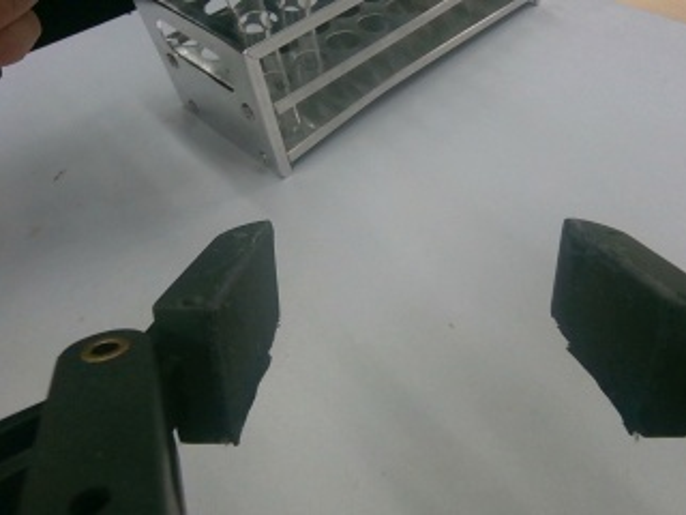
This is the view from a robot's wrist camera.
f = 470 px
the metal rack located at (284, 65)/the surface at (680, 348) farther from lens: the metal rack located at (284, 65)
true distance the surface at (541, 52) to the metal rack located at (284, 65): 17.8 centimetres
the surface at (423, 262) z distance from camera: 20.9 centimetres
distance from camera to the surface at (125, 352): 7.0 centimetres
